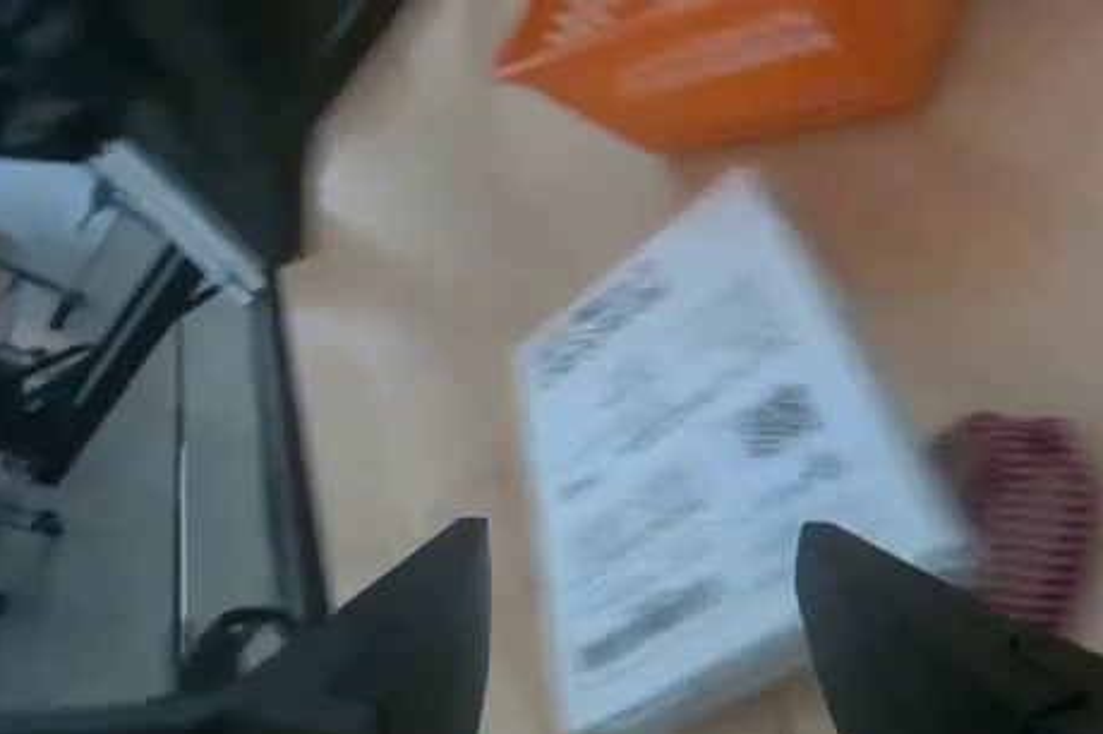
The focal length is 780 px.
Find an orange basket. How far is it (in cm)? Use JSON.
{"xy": [694, 73], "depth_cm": 19.1}
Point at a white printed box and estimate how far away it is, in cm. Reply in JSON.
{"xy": [715, 430], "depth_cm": 16.0}
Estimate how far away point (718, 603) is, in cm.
14.0
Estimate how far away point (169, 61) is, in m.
0.21
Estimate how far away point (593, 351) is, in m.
0.20
